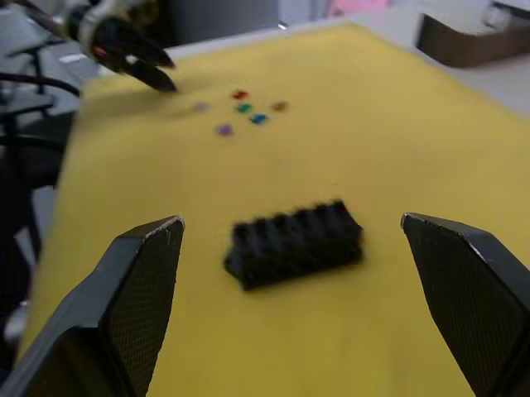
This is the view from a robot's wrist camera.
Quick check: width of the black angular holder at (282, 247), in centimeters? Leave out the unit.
4.8
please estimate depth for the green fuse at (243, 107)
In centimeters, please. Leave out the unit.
44.9
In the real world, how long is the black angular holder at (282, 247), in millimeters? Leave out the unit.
107
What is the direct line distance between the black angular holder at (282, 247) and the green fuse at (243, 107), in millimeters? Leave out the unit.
270
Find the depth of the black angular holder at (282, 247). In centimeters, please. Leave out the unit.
23.5
